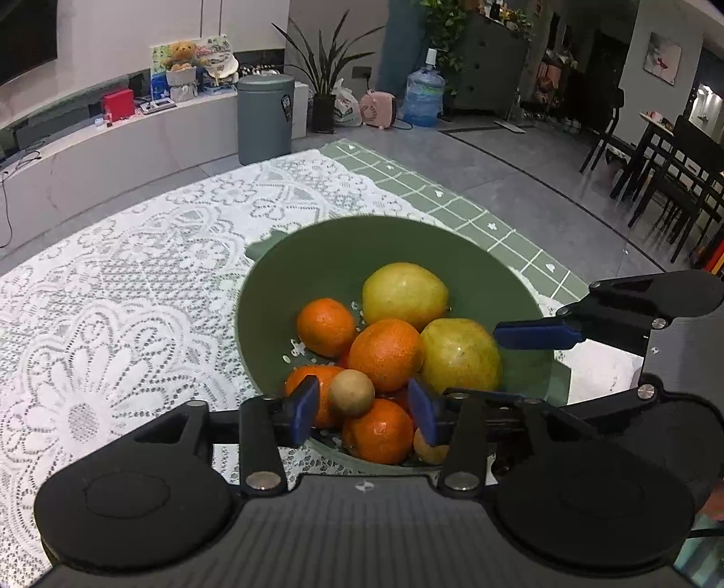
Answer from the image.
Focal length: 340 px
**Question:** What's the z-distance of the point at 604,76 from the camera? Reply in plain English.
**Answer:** The estimated depth of the point at 604,76 from the camera is 302.8 cm.

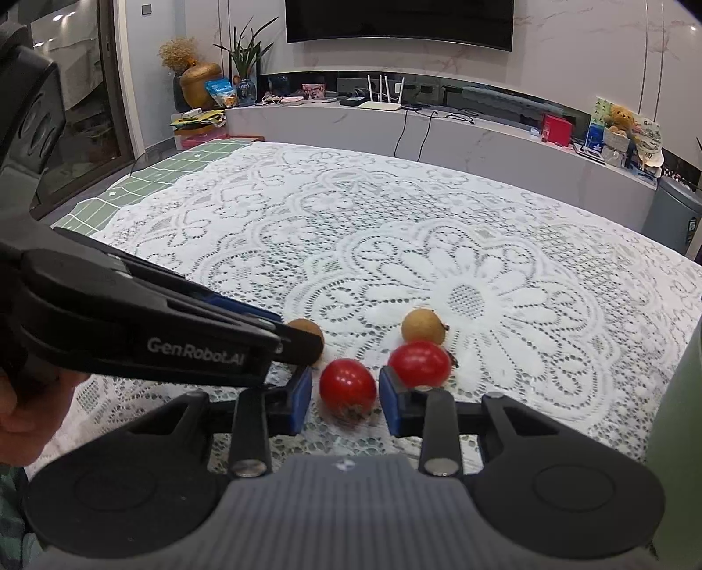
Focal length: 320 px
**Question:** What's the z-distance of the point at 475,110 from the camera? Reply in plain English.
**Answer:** The estimated depth of the point at 475,110 from the camera is 142.6 cm.

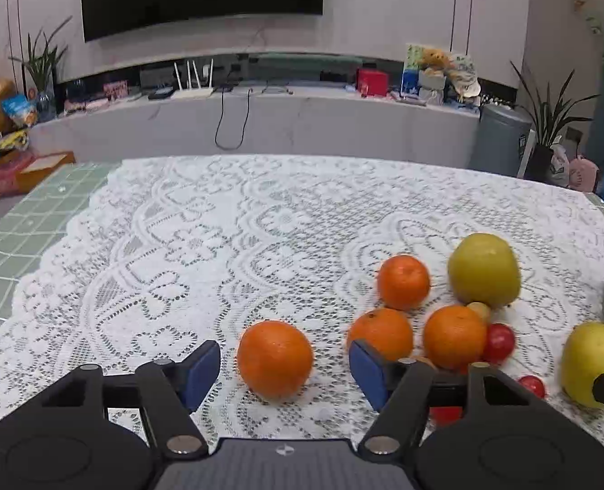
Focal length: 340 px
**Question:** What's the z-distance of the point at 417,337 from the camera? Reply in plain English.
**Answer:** The estimated depth of the point at 417,337 from the camera is 24.5 cm.

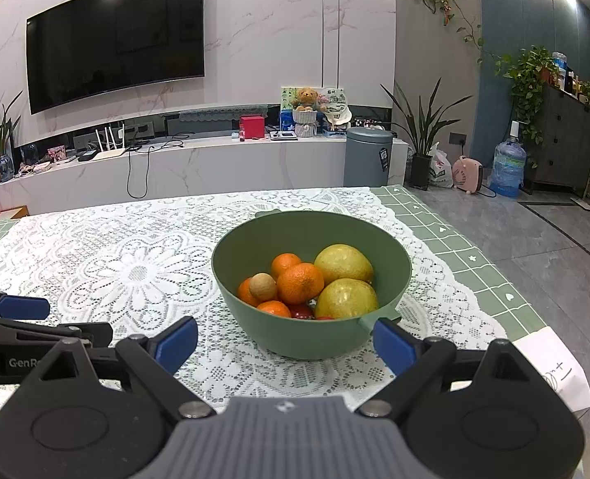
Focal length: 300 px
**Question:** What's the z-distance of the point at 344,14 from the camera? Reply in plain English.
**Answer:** The estimated depth of the point at 344,14 from the camera is 153.9 cm.

